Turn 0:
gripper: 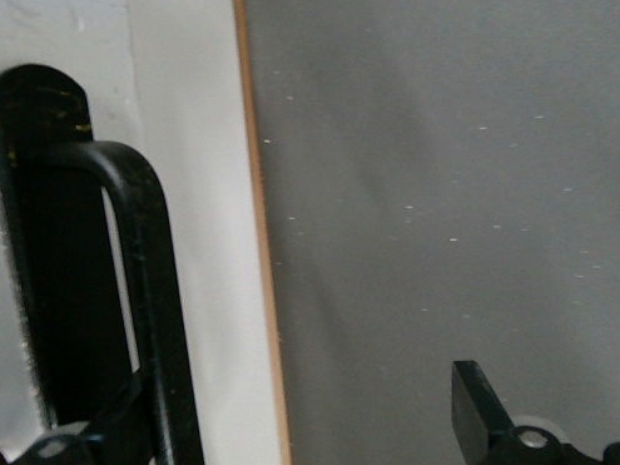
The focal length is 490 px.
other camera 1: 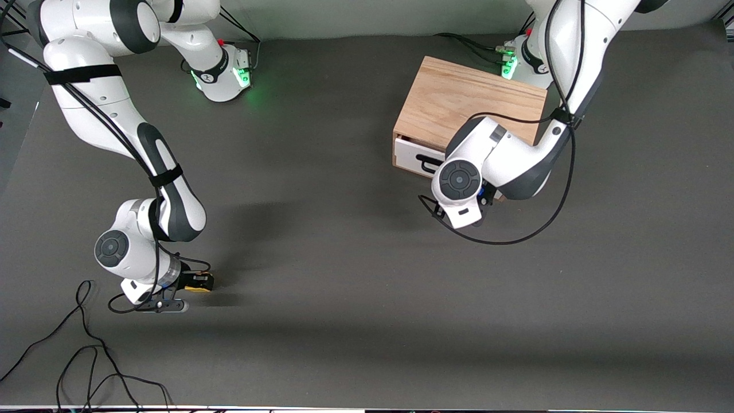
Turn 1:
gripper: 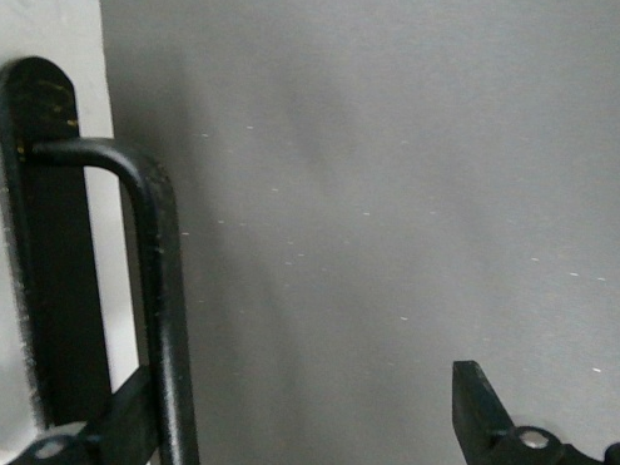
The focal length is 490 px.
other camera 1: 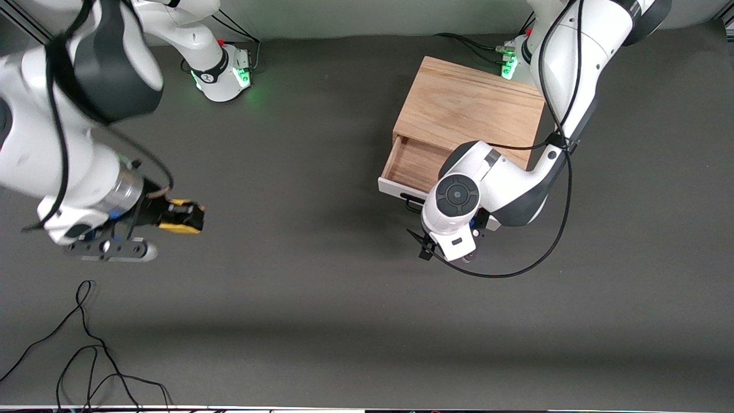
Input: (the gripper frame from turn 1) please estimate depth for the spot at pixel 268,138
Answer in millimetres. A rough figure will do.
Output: It's 277 millimetres away.
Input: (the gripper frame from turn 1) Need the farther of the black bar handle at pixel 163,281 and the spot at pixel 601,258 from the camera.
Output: The spot at pixel 601,258 is further away.
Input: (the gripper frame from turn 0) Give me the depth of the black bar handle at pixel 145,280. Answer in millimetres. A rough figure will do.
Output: Close to 123 millimetres.
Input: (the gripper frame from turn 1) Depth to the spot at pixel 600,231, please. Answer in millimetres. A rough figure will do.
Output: Close to 258 millimetres.
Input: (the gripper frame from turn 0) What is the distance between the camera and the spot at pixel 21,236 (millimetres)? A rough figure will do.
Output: About 138 millimetres from the camera.
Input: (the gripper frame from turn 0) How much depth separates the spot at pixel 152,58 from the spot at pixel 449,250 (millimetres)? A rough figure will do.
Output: Looks like 51 millimetres.
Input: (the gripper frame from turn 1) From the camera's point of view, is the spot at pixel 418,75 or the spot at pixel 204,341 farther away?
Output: The spot at pixel 204,341 is deeper.
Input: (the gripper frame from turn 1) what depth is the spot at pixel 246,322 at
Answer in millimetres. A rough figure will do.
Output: That's 308 millimetres.
